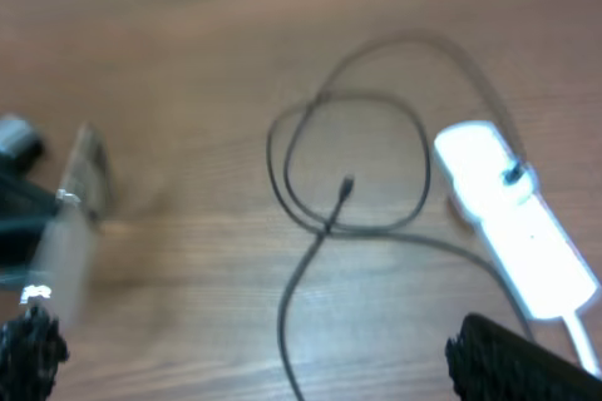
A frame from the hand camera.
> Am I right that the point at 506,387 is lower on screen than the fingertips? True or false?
True.
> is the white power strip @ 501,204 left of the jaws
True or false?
false
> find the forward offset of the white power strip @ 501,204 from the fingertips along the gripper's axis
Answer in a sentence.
Along the tool axis, the white power strip @ 501,204 sits beyond the tool tip by 26.8 cm.
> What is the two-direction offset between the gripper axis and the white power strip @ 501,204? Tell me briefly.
Go 22.3 cm to the right and 10.5 cm down.
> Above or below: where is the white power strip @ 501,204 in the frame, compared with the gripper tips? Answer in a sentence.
The white power strip @ 501,204 appears above the gripper tips in the frame.
